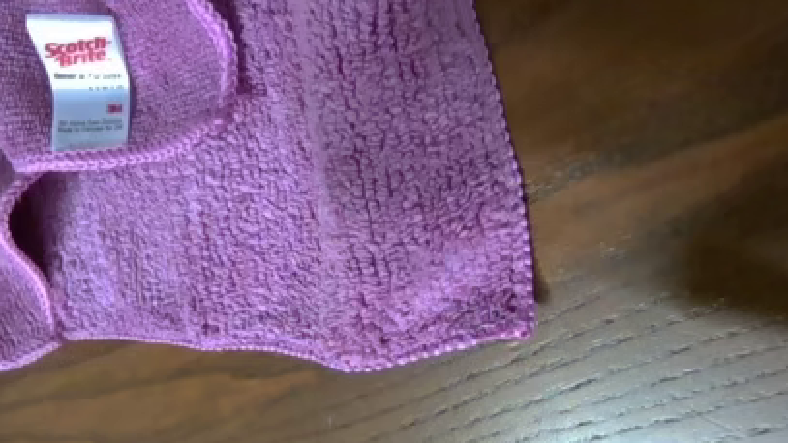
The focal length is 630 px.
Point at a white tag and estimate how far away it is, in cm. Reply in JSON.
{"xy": [74, 39], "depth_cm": 15.4}
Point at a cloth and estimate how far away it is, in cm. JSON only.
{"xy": [295, 225], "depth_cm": 15.7}
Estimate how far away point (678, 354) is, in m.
0.119
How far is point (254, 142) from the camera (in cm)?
15.8
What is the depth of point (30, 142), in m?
0.165
